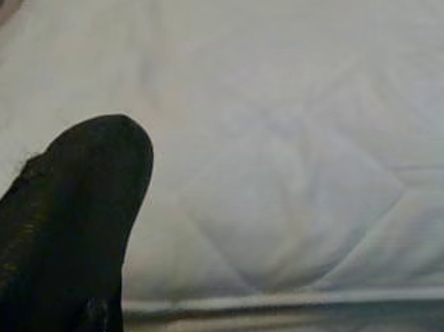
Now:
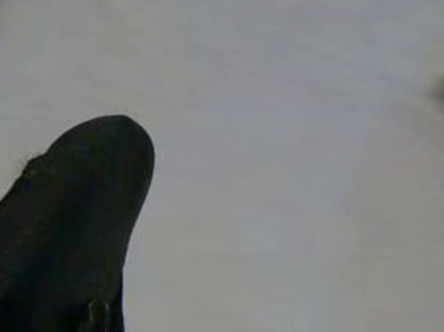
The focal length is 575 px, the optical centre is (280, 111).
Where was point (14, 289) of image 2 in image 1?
on the gripper
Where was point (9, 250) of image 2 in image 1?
on the gripper
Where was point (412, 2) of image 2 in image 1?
out of view
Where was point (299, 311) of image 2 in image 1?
[283, 7]
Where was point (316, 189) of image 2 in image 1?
out of view
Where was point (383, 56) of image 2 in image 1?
out of view
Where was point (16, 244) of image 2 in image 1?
on the gripper
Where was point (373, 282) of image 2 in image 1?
out of view
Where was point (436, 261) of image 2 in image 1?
out of view
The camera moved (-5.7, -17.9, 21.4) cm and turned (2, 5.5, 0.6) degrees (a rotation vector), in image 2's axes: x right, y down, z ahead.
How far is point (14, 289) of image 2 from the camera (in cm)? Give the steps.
In image 1: it moves with the camera, so can't triangulate
Estimated depth ≈ 5.9 cm
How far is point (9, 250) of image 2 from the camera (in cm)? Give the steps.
In image 1: it moves with the camera, so can't triangulate
Estimated depth ≈ 6.2 cm
